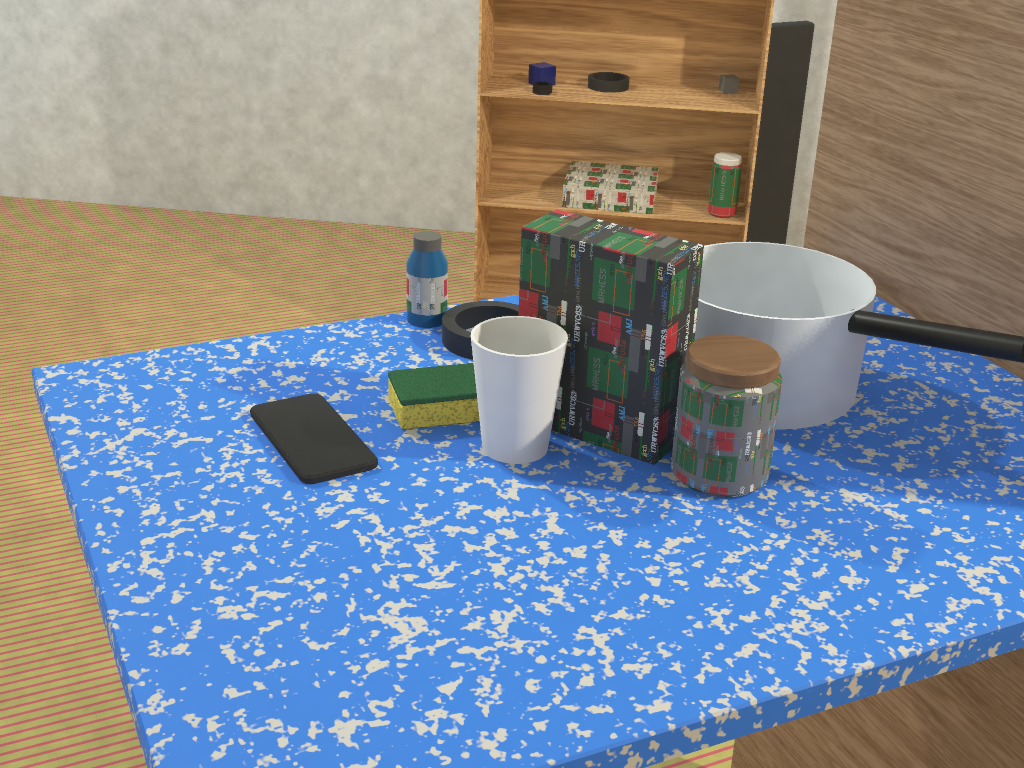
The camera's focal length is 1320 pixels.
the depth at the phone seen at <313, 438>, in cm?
It's about 119 cm away.
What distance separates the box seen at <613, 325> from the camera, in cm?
The depth is 115 cm.
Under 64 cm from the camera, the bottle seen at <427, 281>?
no
